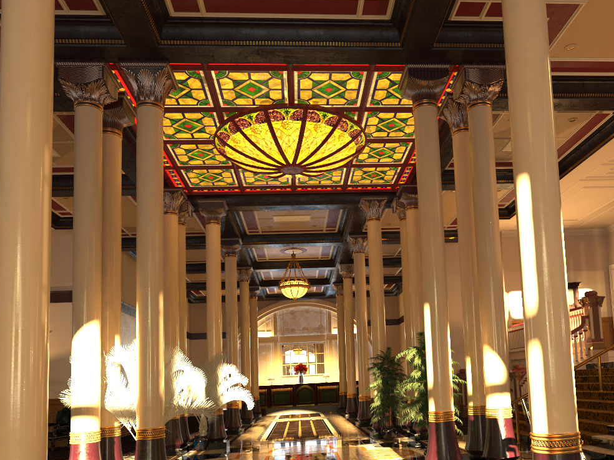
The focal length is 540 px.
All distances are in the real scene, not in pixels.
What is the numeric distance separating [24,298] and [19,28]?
200 centimetres

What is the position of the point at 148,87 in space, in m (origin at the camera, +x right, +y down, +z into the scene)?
(-2.19, -1.91, 8.17)

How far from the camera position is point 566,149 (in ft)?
39.3

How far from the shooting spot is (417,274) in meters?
12.4

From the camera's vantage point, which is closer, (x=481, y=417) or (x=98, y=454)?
(x=98, y=454)

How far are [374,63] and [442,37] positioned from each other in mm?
988

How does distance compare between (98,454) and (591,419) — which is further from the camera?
(591,419)

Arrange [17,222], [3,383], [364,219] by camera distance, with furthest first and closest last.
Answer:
[364,219] > [17,222] > [3,383]

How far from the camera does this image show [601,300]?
12544mm

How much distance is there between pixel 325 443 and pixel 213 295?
441 centimetres

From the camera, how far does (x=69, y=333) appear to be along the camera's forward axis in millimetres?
15486

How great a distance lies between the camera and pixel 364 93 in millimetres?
9531

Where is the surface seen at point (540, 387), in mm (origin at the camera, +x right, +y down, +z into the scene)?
(1787, 1174, 3857)

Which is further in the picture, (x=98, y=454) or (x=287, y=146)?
(x=287, y=146)

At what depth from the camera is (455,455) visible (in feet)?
22.3

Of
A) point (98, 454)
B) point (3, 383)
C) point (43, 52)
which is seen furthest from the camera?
point (98, 454)

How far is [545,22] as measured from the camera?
466 cm

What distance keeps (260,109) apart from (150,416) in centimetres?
544

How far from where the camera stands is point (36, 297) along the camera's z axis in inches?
158

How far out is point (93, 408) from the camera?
703 centimetres

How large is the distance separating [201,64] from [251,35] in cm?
119

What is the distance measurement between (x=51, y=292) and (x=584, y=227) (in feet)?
56.1

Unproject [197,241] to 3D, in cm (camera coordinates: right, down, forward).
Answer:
(-344, 40, 1771)
